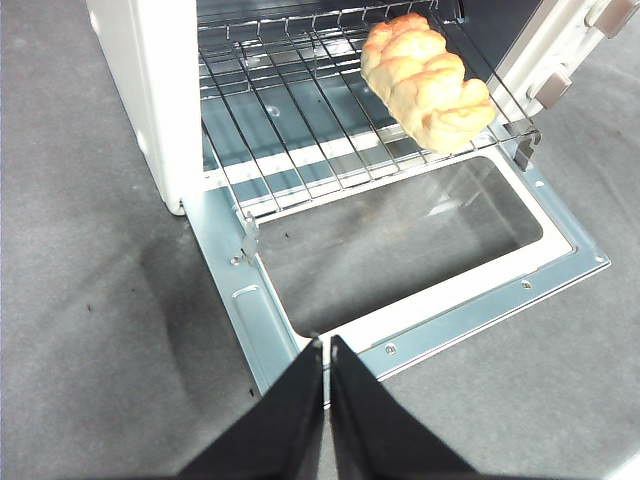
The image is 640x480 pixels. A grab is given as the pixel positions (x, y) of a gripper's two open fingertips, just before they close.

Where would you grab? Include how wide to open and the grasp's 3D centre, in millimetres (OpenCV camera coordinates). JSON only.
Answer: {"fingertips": [[232, 261], [273, 220]], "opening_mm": 42, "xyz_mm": [-48, 0, 294]}

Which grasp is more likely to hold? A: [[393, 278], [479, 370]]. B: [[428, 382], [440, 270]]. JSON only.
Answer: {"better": "B", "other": "off_balance"}

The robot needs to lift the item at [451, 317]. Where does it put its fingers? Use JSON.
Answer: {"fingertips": [[453, 268], [500, 341]]}

